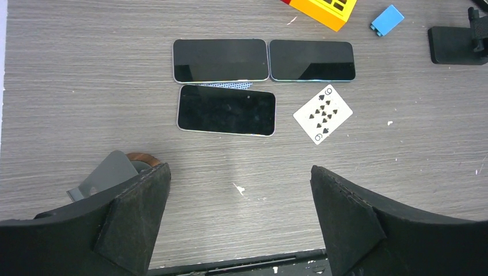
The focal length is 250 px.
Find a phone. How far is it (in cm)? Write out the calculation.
Position in the image: (222, 110)
Opposite edges: (178, 106), (275, 114)
Size in the image = sqrt((275 - 178)^2 + (114 - 106)^2) = 97 px
Physical size ≈ 14.6 cm
Distance from the camera = focal length * physical size / size in the image = 250 * 14.6 / 97 = 37.6 cm
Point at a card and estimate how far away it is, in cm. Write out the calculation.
Position in the image: (326, 111)
Opposite edges: (310, 99), (335, 129)
Size in the image = sqrt((335 - 310)^2 + (129 - 99)^2) = 39 px
Physical size ≈ 6.3 cm
Distance from the camera = focal length * physical size / size in the image = 250 * 6.3 / 39 = 40.4 cm
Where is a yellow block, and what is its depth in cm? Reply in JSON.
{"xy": [331, 14], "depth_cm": 40.0}
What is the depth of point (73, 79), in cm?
35.4
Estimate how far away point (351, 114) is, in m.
0.414
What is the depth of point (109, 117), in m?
0.355
